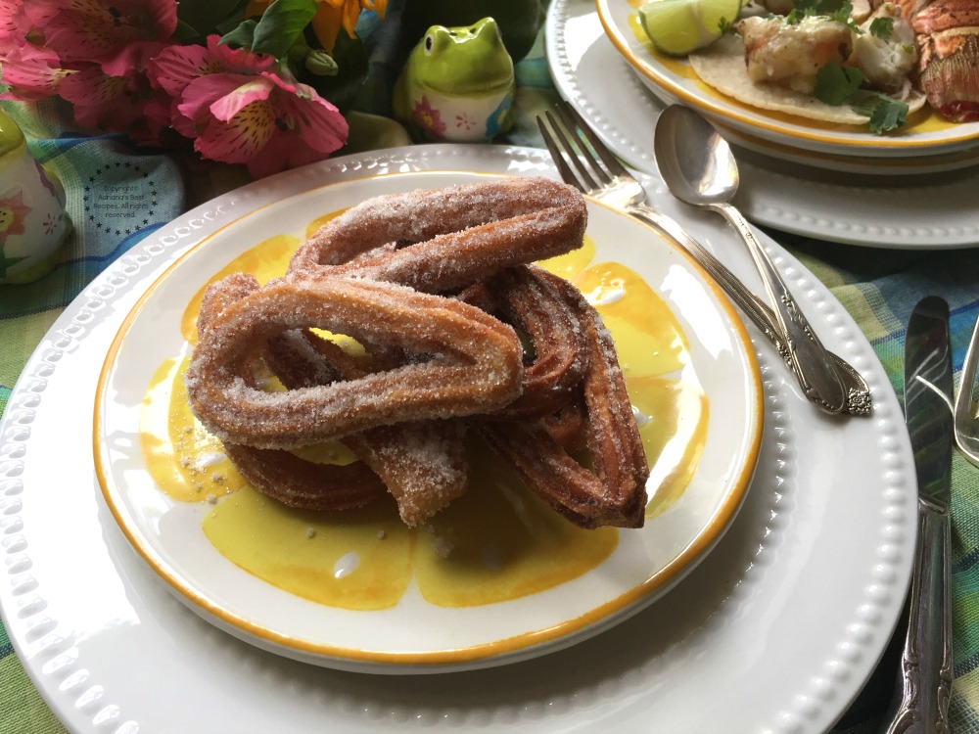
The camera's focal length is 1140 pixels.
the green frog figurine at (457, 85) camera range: 0.453 meters
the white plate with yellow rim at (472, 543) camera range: 0.333 meters
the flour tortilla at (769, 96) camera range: 0.472 meters
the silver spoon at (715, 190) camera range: 0.438 meters
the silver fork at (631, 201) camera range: 0.439 meters
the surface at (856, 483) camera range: 0.349 meters
